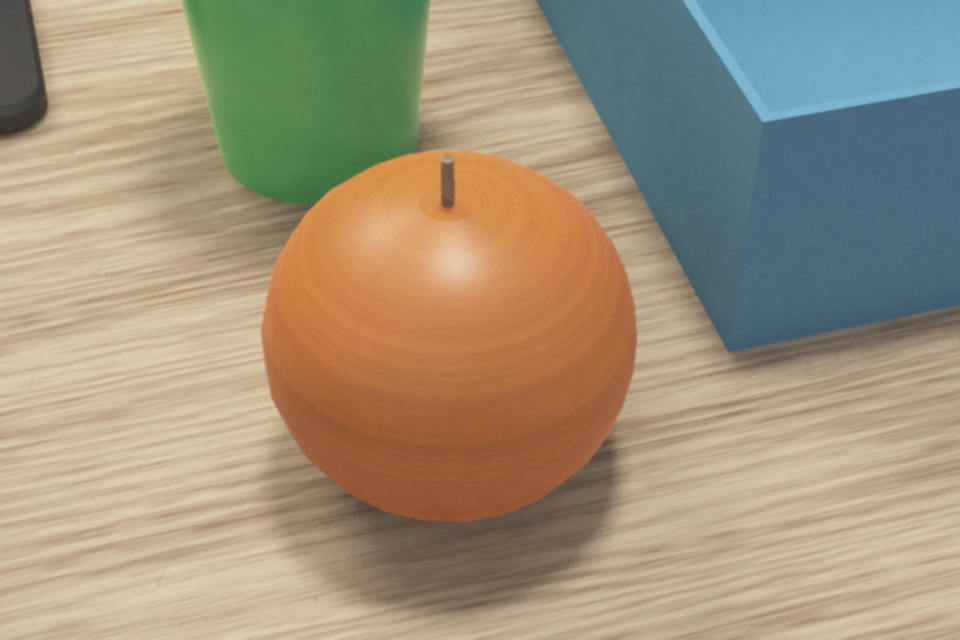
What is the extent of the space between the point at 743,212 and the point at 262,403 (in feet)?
0.353

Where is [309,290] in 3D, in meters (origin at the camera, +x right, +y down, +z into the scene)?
(-0.030, -0.005, 0.298)

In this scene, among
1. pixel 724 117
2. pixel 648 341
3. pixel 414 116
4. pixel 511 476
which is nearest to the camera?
pixel 511 476

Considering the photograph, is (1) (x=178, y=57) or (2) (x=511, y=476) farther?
(1) (x=178, y=57)

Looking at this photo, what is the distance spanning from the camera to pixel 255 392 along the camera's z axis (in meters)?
0.356

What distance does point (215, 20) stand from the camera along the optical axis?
0.365m

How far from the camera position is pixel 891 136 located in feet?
1.095

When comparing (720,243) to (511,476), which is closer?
(511,476)

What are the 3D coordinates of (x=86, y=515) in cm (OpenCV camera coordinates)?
(-7.8, 3.9, 33.2)

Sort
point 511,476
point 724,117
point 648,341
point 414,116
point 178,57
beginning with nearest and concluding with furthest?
point 511,476 < point 724,117 < point 648,341 < point 414,116 < point 178,57

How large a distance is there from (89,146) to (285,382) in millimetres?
139

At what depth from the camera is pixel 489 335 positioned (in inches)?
11.33

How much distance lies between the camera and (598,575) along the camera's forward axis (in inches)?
12.68

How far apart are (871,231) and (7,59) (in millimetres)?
222

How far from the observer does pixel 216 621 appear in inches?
12.37

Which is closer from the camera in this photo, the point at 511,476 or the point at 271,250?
the point at 511,476

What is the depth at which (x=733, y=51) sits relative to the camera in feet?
1.447

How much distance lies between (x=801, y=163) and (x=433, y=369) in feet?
0.306

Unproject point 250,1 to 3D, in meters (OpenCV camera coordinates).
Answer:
(-0.049, -0.067, 0.355)

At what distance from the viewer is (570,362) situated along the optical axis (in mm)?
295

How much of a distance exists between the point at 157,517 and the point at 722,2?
0.722ft

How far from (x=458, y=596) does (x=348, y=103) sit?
0.120 meters

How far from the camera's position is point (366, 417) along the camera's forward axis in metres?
0.292
